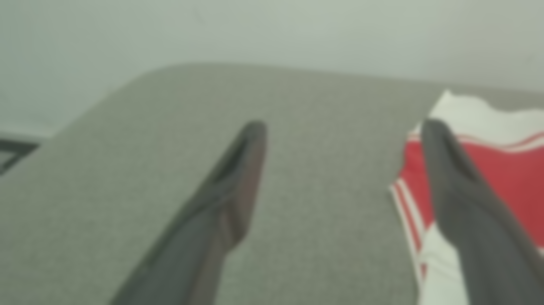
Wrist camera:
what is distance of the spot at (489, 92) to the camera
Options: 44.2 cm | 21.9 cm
44.2 cm

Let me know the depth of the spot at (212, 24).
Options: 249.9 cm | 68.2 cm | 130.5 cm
68.2 cm

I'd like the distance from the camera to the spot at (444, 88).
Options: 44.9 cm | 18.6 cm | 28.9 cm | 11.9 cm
44.9 cm

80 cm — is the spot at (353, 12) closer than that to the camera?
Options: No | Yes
Yes

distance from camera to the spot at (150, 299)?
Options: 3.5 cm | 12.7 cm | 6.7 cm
6.7 cm

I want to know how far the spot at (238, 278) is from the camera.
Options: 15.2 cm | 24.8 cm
24.8 cm

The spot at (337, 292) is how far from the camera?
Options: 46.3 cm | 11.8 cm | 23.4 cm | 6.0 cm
23.4 cm

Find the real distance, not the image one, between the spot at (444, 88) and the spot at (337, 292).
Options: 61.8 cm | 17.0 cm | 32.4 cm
32.4 cm

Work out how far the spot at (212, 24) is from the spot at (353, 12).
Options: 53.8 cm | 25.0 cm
25.0 cm

